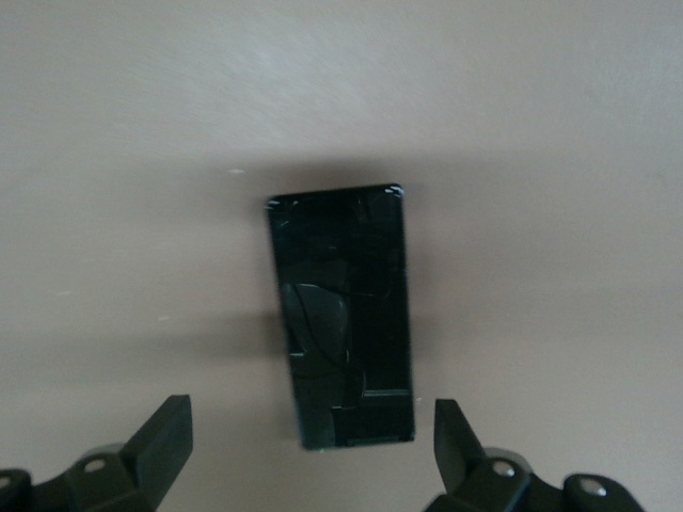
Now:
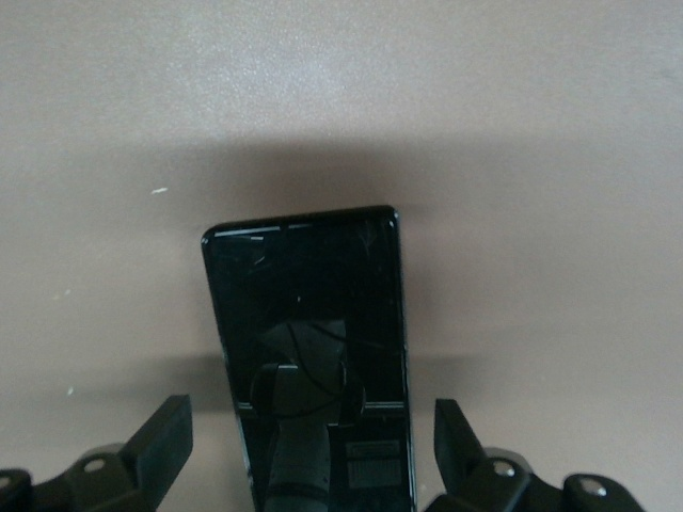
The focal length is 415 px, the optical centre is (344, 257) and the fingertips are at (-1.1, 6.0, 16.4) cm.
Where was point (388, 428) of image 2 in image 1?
[395, 368]
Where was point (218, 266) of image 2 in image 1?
[279, 225]
